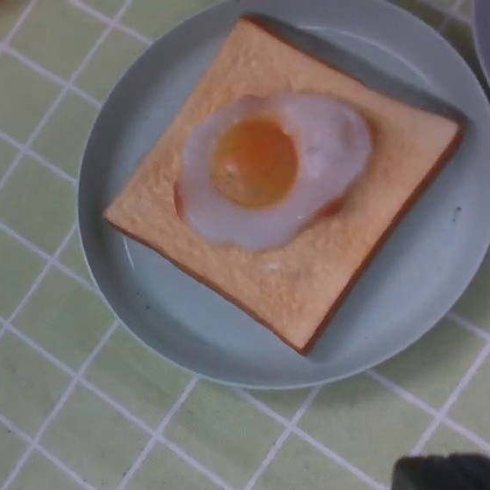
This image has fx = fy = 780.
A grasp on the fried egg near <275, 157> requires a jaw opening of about 8.6 centimetres.
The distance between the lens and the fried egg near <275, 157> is 35.0 centimetres.
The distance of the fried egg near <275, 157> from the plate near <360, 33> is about 7.9 centimetres.
